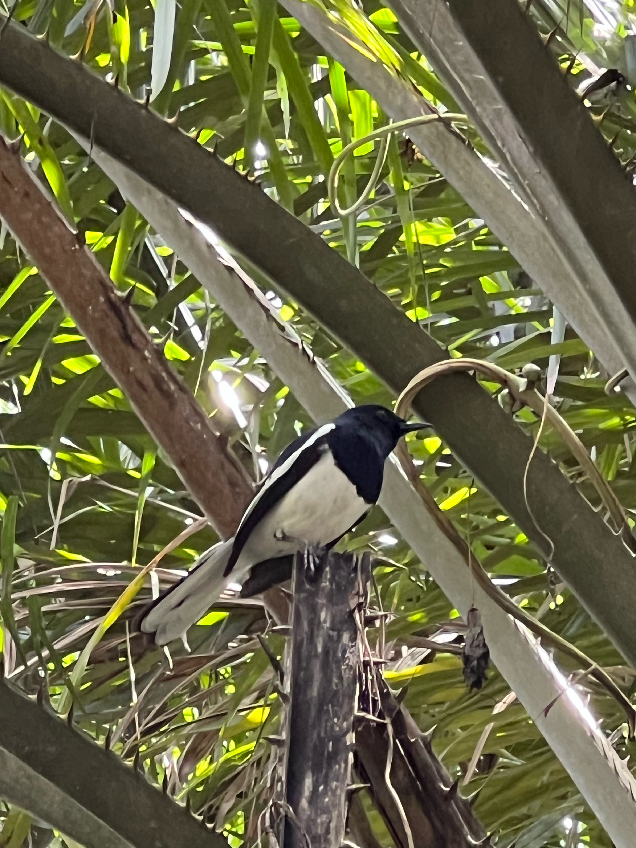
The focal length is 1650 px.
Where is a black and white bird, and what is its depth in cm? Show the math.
Pixel: (292, 511)
Edge pixels: (144, 631), (399, 417)
Span in pixels = √((399 - 144)² + (631 - 417)²) = 333 px
Physical span ≈ 17.0 cm
Distance = focal length · physical span / span in pixels = 1650 · 17.0 / 333 = 84.2 cm
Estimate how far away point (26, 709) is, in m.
0.545
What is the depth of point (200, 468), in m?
0.680
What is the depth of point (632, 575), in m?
0.539
